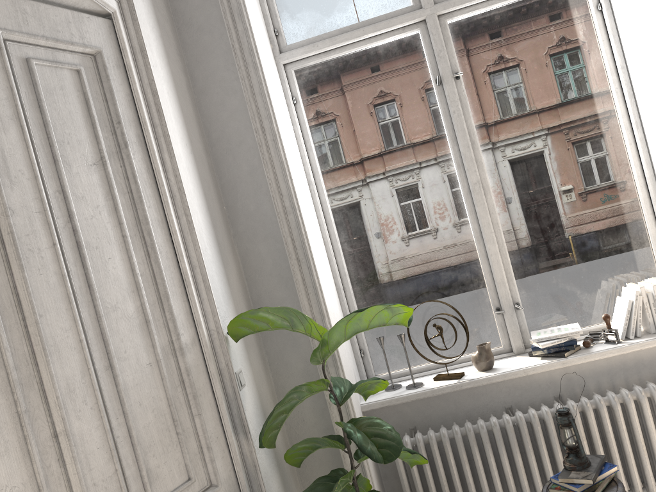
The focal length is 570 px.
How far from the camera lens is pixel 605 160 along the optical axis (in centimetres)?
304

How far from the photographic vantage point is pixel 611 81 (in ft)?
9.85

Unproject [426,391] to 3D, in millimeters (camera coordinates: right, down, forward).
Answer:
(509, 724, 2920)

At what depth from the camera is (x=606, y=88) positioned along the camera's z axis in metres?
3.02

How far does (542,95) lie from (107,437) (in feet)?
8.76

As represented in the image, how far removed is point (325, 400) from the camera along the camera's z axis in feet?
9.13

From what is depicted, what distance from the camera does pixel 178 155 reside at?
2362 mm

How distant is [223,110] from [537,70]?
169 cm

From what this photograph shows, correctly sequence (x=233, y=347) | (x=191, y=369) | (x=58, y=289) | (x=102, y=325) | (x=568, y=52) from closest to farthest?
(x=58, y=289) < (x=102, y=325) < (x=191, y=369) < (x=233, y=347) < (x=568, y=52)

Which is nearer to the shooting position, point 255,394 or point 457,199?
point 255,394

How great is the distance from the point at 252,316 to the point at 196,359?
11.3 inches

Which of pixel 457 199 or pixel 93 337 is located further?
pixel 457 199

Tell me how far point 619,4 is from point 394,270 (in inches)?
69.7

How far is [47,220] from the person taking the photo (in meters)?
1.69

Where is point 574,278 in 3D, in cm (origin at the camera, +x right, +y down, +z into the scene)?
(134, 15, 309)

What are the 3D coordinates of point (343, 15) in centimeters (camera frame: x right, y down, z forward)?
(9, -132, 318)

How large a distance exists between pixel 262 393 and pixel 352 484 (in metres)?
0.57

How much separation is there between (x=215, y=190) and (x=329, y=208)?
2.44 ft

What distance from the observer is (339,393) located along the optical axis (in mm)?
2375

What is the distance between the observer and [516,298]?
123 inches

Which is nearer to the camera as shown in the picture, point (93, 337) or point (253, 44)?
point (93, 337)

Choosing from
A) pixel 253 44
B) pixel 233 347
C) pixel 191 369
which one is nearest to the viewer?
pixel 191 369

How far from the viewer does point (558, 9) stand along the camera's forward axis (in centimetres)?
303
